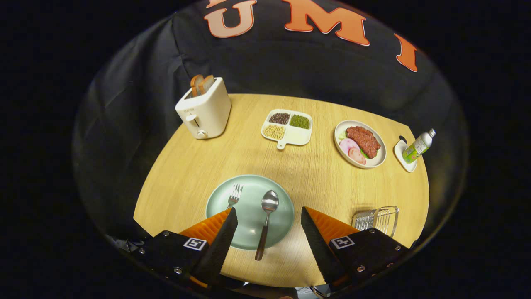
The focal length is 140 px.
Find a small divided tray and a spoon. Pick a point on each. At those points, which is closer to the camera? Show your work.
Small divided tray: at (297, 135), depth: about 44.1 cm
Spoon: at (270, 199), depth: about 32.3 cm
Comparison: 32.3 < 44.1
Closer: spoon
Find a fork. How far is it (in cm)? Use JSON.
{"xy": [237, 187], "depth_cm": 34.6}
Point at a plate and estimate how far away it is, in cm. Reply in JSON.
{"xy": [375, 162], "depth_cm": 34.3}
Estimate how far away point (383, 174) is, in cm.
32.8
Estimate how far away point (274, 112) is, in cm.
52.9
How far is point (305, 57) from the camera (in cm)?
43.8
